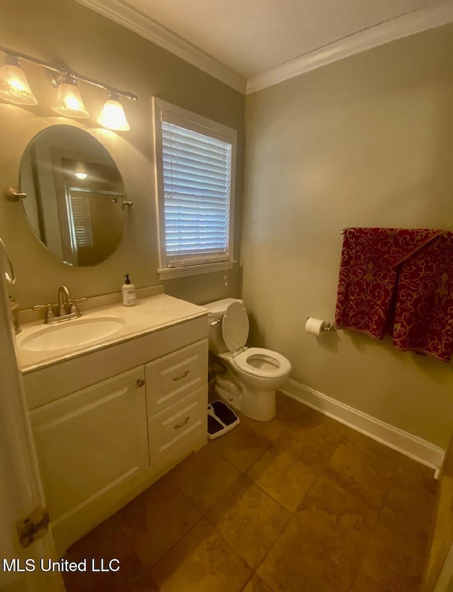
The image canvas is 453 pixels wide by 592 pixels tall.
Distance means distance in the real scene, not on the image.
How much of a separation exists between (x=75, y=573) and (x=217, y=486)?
0.69 metres

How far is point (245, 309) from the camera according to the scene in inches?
92.4

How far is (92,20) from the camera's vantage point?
130 cm

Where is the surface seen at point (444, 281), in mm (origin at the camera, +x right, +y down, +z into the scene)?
(1146, -76, 1397)

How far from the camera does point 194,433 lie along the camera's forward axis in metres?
1.62

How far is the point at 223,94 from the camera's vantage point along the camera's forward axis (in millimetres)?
1933

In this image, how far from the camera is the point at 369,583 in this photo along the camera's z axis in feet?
3.58

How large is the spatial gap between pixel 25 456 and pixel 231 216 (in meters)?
2.01

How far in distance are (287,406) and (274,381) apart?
20.0 inches

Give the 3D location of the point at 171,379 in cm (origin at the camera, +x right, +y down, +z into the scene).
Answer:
(-29, 44, 141)

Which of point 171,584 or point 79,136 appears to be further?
point 79,136

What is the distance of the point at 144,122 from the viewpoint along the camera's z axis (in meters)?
1.57

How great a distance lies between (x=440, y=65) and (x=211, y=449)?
2.46 m

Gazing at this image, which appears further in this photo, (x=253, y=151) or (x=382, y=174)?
(x=253, y=151)

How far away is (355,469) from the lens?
159cm

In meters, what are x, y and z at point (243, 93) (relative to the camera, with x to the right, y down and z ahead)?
(0.13, -1.57, 2.06)

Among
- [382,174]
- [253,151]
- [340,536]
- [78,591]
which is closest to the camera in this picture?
[78,591]

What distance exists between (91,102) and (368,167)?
1576 millimetres

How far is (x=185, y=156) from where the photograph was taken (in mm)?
1815

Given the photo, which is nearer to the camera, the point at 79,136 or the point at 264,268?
the point at 79,136

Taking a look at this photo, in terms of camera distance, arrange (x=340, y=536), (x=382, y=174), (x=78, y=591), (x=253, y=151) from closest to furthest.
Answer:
1. (x=78, y=591)
2. (x=340, y=536)
3. (x=382, y=174)
4. (x=253, y=151)

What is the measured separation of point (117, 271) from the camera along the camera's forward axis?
1.61m

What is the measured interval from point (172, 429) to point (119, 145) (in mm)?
1615
